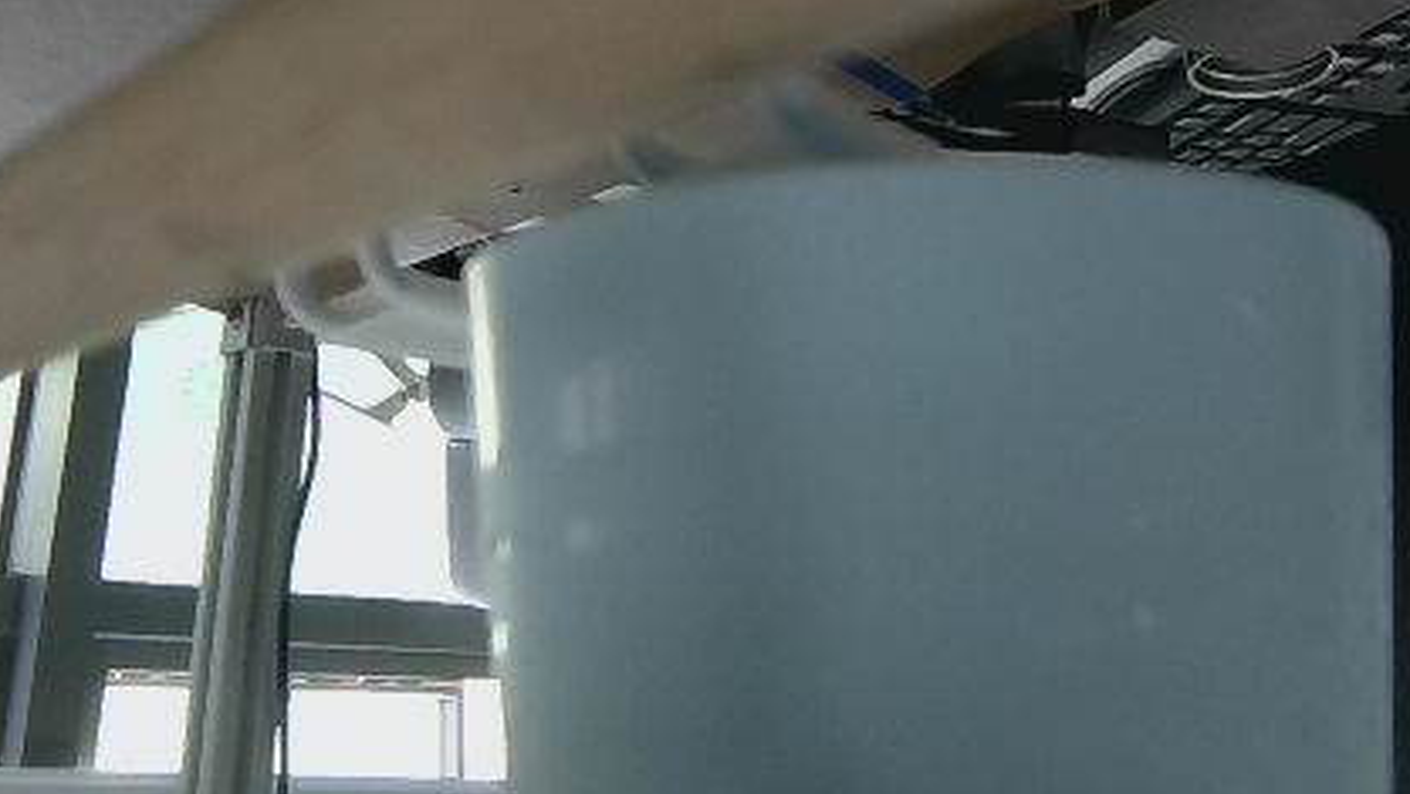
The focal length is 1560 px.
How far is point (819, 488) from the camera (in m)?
0.102
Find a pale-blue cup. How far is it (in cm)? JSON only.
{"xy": [945, 613], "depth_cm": 10.1}
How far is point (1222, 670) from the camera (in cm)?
10.7
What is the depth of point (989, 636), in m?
0.101
